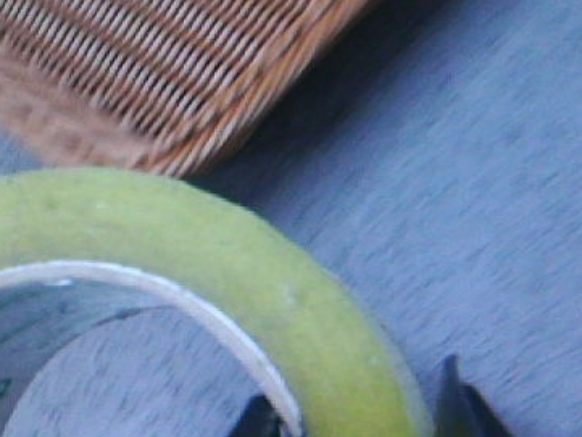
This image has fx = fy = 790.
Input: How far away from the viewer does the spot at pixel (432, 287) sit in inches?
Output: The photo places the spot at pixel (432, 287) at a depth of 12.2 inches.
Input: Determine whether the spot at pixel (445, 428) is located at a distance greater than 7 inches from the camera. Write 1 for yes and 0 for no.
Output: 0
Input: Give the depth of the spot at pixel (494, 126) relative to the camera. Measure in inches.
Output: The camera sees the spot at pixel (494, 126) at a depth of 13.4 inches.
